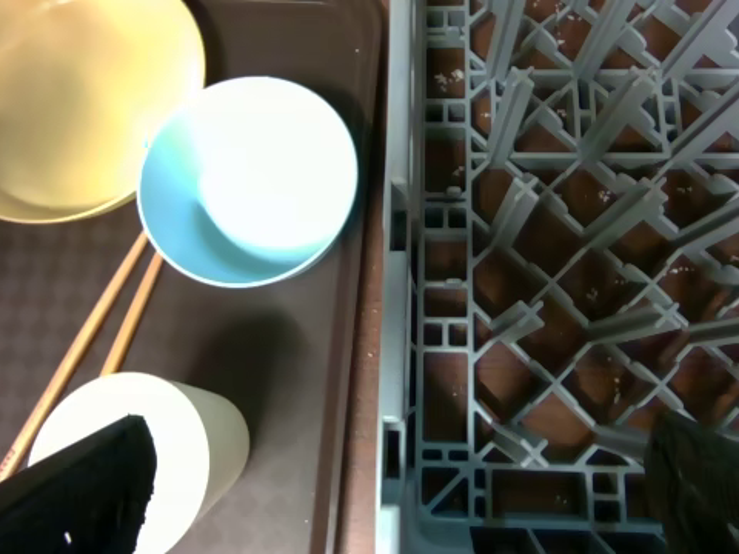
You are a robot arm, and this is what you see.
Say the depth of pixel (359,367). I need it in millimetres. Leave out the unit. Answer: 285
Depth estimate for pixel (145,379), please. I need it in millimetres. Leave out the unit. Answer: 207
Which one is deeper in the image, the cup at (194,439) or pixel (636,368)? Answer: pixel (636,368)
